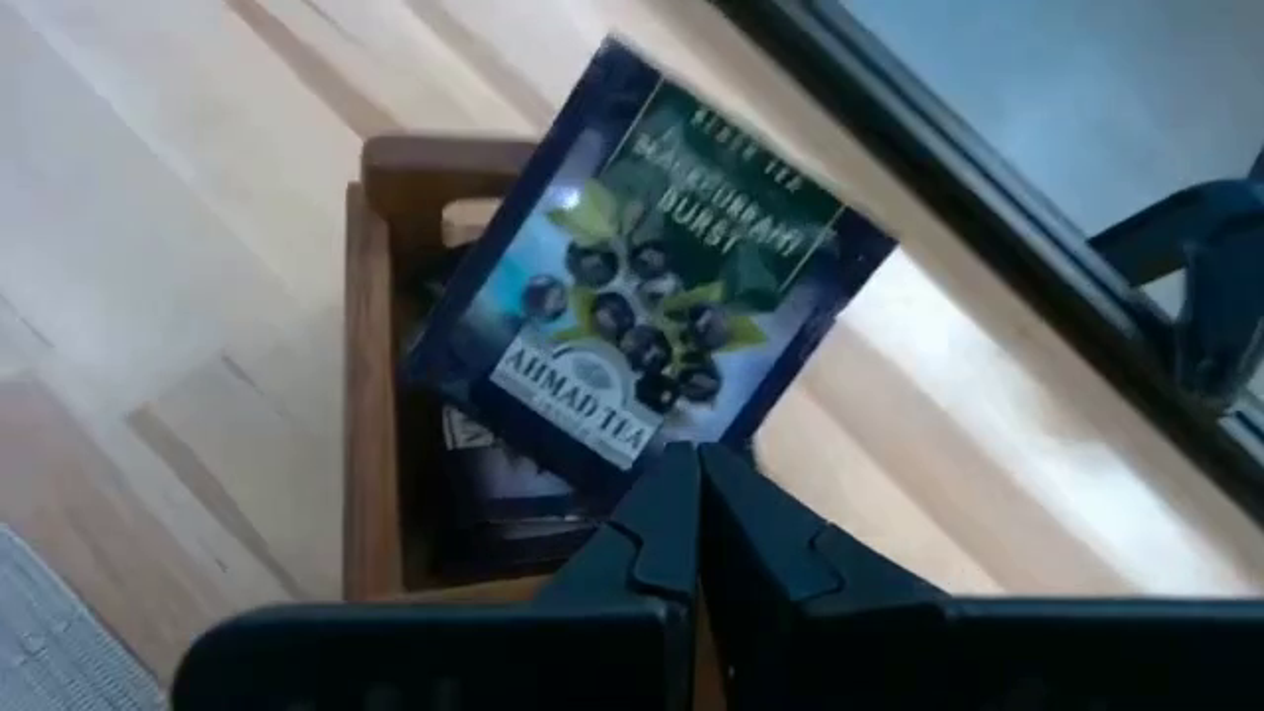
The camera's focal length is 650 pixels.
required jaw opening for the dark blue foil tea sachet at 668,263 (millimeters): 63
